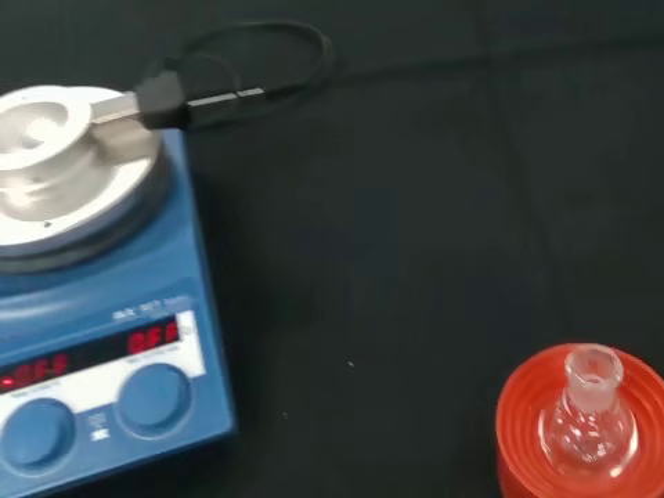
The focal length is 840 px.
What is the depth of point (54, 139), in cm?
50.8
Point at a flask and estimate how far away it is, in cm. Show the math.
Position in the image: (591, 422)
Endpoints: (539, 426), (626, 404)
Apparent size = √((626 - 539)² + (426 - 404)²) = 90 px
Real size ≈ 4.6 cm
Depth = focal length · real size / apparent size = 840 · 4.6 / 90 = 42.9 cm
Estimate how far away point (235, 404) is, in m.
0.506
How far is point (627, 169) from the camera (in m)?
0.634
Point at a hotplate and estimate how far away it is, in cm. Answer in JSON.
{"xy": [90, 334], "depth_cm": 48.9}
